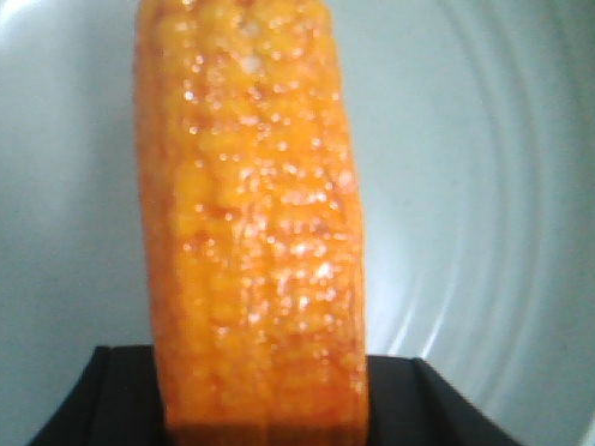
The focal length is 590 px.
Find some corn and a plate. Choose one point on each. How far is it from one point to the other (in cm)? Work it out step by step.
Corn: at (252, 216), depth ≈ 8.3 cm
Plate: at (497, 114), depth ≈ 13.6 cm
Difference in the image plane ≈ 6.2 cm
Depth difference = 13.6 - 8.3 = 5.3 cm
Total distance = sqrt(difference in the image plane^2 + depth difference^2) = sqrt(6.2^2 + 5.3^2) = 8.2 cm
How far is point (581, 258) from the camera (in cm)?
13.2
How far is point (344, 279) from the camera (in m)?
0.088
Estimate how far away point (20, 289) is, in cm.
12.7
